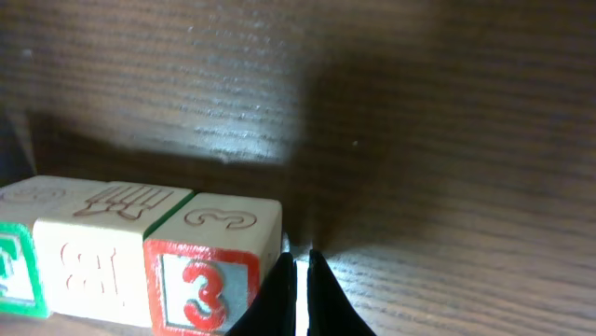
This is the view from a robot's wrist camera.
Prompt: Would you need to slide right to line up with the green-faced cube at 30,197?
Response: No.

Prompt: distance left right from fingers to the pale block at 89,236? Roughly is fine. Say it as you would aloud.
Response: Left five centimetres.

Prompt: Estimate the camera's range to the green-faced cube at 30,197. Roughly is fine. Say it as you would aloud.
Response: Nine centimetres.

